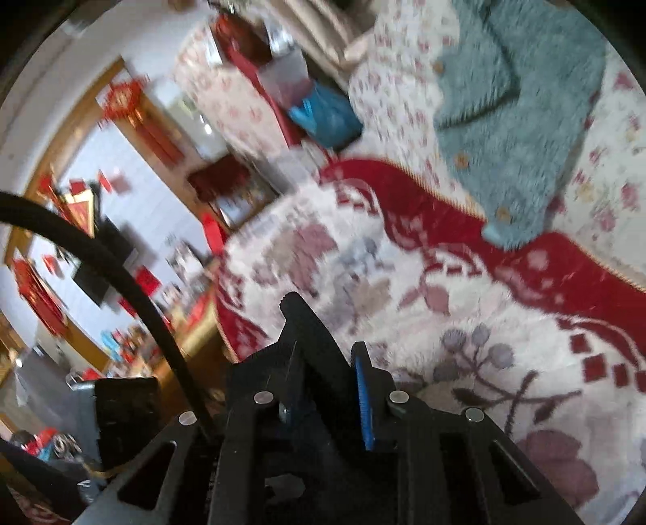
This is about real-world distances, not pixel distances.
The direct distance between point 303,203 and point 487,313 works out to forty-six centimetres.
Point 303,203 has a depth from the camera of fifty-five centimetres.
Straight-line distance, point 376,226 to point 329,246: nine centimetres.
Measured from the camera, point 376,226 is forty-four centimetres away.
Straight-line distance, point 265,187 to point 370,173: one hundred three centimetres.
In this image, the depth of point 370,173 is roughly forty-seven centimetres.
